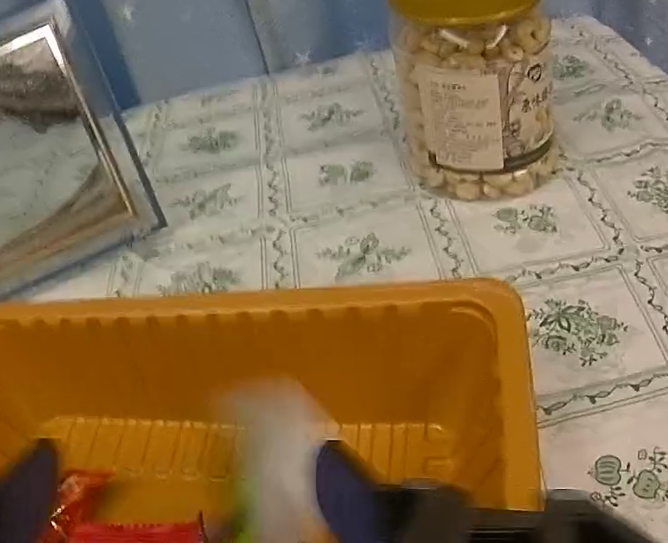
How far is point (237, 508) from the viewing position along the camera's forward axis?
26.3 centimetres

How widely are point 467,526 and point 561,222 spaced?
323mm

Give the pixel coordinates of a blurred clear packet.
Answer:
(272, 479)

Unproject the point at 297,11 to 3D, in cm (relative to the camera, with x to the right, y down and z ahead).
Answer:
(-2.6, -24.1, 58.7)

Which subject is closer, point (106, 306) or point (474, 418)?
point (474, 418)

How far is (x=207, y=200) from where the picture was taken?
46.0 cm

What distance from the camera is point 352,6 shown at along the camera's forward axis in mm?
622

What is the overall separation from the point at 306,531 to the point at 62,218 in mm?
262

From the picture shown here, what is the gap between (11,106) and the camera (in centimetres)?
36.8

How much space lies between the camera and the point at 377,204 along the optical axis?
16.71 inches

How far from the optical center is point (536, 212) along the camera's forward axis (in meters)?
0.390

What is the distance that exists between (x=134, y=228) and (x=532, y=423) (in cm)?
29.4

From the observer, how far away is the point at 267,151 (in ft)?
1.623

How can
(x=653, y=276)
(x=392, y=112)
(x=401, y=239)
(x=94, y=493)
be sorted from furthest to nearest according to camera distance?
(x=392, y=112)
(x=401, y=239)
(x=653, y=276)
(x=94, y=493)

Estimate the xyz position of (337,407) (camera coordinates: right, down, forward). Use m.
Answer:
(0.003, 0.061, 0.297)

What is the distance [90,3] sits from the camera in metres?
0.567

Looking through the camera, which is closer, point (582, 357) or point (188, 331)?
point (188, 331)

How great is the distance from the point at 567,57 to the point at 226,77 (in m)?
0.311
